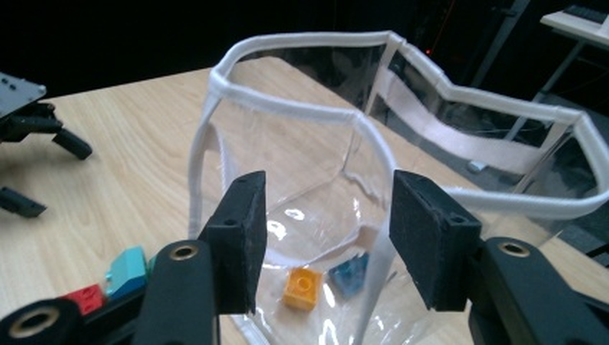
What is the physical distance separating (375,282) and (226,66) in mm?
160

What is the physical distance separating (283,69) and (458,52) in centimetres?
186.8

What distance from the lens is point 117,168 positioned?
1.287ft

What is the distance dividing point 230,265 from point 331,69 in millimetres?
267

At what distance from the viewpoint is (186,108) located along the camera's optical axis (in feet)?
1.68

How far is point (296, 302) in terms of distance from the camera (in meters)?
0.28

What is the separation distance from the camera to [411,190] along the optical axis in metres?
0.09

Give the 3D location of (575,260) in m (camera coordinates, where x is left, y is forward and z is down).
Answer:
(-0.354, 0.405, 0.115)

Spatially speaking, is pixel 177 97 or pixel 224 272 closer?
pixel 224 272

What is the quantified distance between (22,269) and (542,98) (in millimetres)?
2006

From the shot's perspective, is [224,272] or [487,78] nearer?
[224,272]

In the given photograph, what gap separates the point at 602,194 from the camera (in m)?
0.16

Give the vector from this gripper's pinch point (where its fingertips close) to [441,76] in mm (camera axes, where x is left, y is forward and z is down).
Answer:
(-102, 139, -84)

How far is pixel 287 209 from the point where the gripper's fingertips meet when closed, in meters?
0.28

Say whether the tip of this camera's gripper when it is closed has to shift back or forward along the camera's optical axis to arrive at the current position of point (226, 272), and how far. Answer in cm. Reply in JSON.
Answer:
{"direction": "back", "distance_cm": 4.1}

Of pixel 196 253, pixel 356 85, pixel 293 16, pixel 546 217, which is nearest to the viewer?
pixel 196 253

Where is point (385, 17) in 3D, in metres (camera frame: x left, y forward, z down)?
(-0.378, 1.439, -0.716)

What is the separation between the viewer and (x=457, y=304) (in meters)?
0.08

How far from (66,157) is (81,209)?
95 mm

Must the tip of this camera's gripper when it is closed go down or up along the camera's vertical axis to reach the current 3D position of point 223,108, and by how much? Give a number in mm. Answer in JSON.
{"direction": "up", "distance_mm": 47}

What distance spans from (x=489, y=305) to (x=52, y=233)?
38.7 cm

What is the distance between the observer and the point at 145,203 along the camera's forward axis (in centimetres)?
36.1

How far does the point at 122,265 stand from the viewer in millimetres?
275

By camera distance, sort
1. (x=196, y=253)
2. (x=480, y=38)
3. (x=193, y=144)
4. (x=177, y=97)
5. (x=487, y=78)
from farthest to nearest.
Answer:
1. (x=487, y=78)
2. (x=480, y=38)
3. (x=177, y=97)
4. (x=193, y=144)
5. (x=196, y=253)

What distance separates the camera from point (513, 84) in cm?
174.9

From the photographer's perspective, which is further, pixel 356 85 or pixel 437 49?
pixel 437 49

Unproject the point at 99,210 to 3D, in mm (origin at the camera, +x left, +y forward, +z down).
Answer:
(226, 343, 42)
